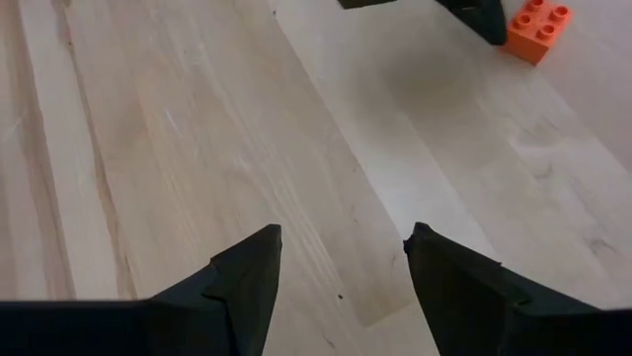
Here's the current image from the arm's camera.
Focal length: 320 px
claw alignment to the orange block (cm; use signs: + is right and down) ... [+13.6, -7.8]
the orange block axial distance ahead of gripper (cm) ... 13.8
